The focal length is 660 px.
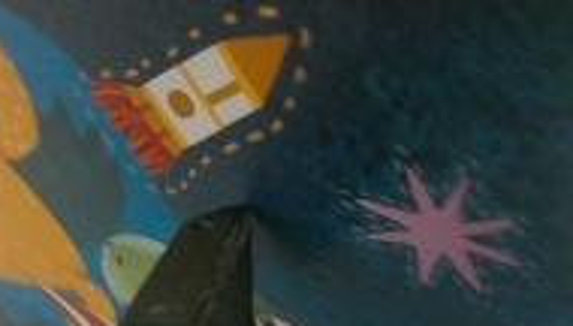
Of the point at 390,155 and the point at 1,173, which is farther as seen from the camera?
the point at 1,173

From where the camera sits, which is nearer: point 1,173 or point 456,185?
point 456,185

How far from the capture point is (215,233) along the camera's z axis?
8.9 cm

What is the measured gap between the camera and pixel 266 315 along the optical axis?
0.113 metres

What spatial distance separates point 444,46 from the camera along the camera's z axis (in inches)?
2.63

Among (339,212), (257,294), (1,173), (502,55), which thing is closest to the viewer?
(502,55)

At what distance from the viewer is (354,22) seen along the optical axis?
71 mm

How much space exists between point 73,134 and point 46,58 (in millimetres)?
14

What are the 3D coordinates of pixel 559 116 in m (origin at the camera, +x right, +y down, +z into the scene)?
(0.028, -0.005, 0.065)

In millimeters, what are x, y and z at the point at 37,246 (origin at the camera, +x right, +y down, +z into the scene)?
(-59, 20, 162)

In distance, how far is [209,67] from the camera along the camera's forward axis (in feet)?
0.278

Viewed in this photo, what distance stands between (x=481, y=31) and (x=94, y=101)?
5.9cm

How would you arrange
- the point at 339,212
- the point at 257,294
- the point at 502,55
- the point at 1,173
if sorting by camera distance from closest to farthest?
the point at 502,55, the point at 339,212, the point at 257,294, the point at 1,173

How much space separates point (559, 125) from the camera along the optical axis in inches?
2.57

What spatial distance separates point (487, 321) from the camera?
8.4 cm

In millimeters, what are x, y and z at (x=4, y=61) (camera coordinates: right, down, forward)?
(-43, -15, 106)

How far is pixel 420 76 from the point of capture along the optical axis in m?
0.070

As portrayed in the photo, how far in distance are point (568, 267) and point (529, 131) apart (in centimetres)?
1.9

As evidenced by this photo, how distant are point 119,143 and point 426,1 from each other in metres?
0.056

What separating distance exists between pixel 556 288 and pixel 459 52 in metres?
0.032

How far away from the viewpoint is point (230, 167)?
0.305 feet

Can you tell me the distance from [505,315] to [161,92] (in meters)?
0.055
